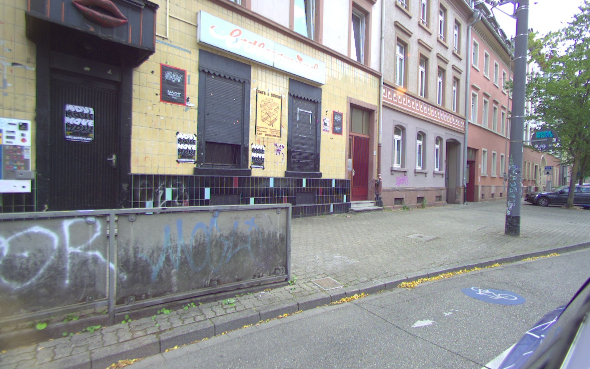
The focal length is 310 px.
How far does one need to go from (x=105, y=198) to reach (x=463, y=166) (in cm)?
1888

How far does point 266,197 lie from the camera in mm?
8010

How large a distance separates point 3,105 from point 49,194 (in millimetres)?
1437

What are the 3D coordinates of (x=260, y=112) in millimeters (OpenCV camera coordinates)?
(-800, -1714, 7930)

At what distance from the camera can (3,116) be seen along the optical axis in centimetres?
464

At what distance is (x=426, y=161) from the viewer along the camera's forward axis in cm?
1501

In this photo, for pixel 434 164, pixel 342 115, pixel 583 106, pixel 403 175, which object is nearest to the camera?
pixel 342 115

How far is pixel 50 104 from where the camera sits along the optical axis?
5074mm

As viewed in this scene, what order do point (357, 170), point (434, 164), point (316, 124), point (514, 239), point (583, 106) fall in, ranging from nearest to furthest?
point (514, 239), point (316, 124), point (357, 170), point (434, 164), point (583, 106)

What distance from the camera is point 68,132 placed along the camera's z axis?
5.31 metres

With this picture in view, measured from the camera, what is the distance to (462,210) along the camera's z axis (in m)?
13.7

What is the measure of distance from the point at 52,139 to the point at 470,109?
20357 millimetres

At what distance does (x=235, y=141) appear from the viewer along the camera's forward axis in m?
7.40

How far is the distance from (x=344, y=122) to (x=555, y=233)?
675cm

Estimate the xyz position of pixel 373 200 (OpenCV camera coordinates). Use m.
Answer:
(3.13, 0.70, 11.53)

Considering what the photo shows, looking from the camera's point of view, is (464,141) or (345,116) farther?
(464,141)

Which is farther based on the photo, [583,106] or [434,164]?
[583,106]

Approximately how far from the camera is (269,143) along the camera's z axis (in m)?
8.19

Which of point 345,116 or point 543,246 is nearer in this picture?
point 543,246

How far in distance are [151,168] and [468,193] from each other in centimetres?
1845

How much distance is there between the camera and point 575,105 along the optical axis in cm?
2069

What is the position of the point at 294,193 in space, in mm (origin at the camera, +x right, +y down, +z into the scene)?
(107, 337, 8747)

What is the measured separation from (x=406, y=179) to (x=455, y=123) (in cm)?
652
